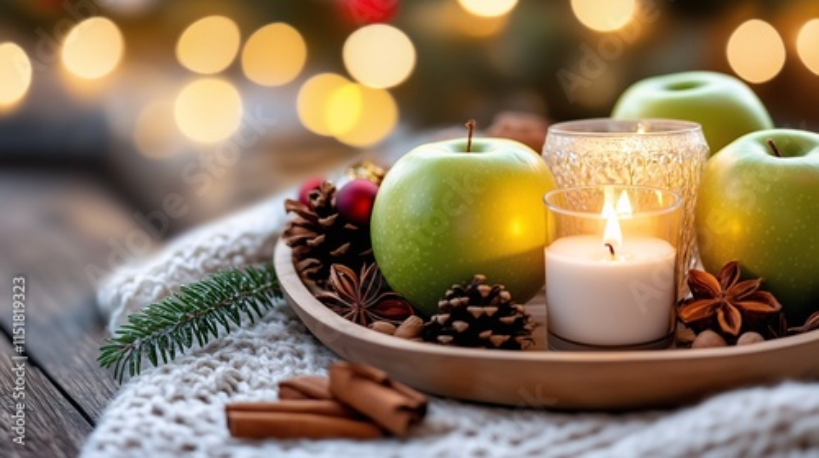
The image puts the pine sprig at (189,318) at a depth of 67.0 centimeters.
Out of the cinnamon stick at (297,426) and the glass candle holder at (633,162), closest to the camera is the cinnamon stick.
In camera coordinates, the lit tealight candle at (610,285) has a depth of 61.7 centimeters.
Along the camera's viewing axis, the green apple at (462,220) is 64.8 centimeters out.
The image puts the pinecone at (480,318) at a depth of 61.7 centimeters.
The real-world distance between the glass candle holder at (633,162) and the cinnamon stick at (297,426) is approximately 21.7 centimeters.
